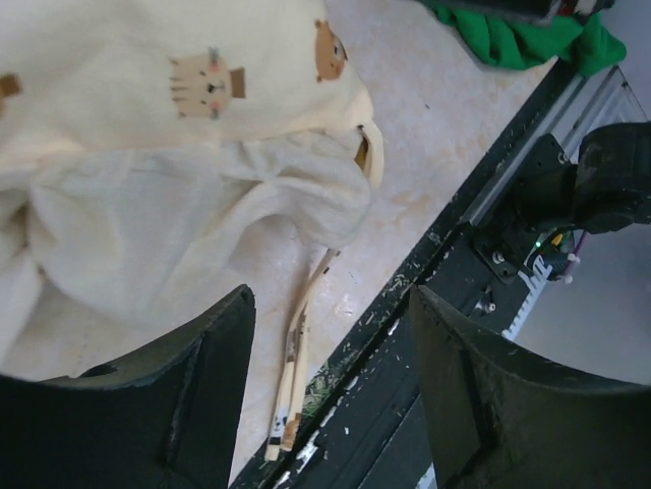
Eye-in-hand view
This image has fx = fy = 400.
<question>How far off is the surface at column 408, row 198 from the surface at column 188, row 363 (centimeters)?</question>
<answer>About 33.2 cm apart.</answer>
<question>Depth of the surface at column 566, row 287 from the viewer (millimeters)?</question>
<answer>Around 479 mm.</answer>
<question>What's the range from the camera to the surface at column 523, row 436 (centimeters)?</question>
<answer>6.1 cm from the camera.</answer>
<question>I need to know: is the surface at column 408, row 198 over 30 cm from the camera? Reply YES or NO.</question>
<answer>YES</answer>
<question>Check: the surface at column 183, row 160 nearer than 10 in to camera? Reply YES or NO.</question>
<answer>YES</answer>
